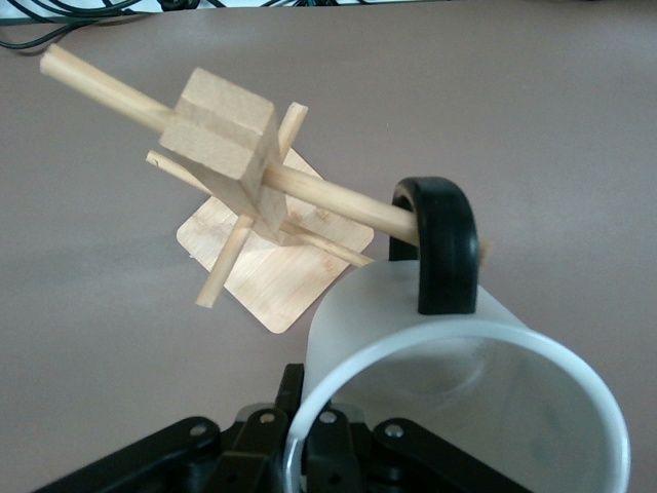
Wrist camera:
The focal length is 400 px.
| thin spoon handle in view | No |
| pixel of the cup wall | column 359, row 318 |
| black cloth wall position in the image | Not in frame |
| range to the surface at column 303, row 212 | 44.2 cm |
